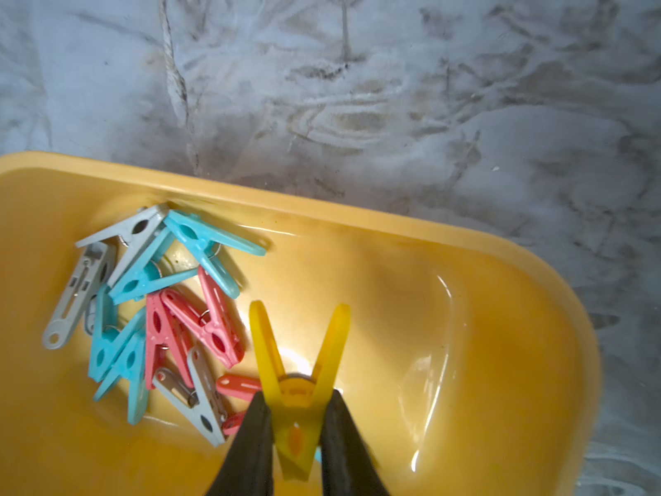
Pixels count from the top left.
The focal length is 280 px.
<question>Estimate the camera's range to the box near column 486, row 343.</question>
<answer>Approximately 14.1 cm.</answer>
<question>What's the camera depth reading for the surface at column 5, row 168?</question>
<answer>8.9 cm, roughly.</answer>
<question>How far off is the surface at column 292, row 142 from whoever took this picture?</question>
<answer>Depth: 15.2 cm.</answer>
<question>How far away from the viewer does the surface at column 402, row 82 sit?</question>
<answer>I'd estimate 14.9 cm.</answer>
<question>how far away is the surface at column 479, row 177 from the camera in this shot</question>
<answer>Somewhere near 15.5 cm.</answer>
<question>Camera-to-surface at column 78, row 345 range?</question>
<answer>Looks like 15.0 cm.</answer>
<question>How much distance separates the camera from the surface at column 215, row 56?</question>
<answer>I'd say 14.5 cm.</answer>
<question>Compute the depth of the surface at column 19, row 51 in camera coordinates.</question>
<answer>Roughly 14.3 cm.</answer>
